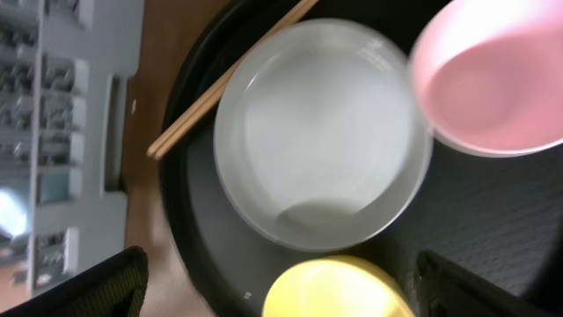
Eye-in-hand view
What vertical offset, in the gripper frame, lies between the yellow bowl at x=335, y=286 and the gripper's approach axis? About 130 millimetres down.
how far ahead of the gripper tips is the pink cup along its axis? 132 millimetres or so.
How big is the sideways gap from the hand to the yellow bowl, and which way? 48 millimetres to the right.
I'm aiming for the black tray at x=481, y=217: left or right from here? Right, that's it.
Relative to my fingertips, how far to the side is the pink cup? Maybe 140 millimetres to the right.
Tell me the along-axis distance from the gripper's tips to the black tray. Still 94 millimetres.
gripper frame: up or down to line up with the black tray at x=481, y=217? Shift down.
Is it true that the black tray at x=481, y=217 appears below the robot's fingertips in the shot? No.
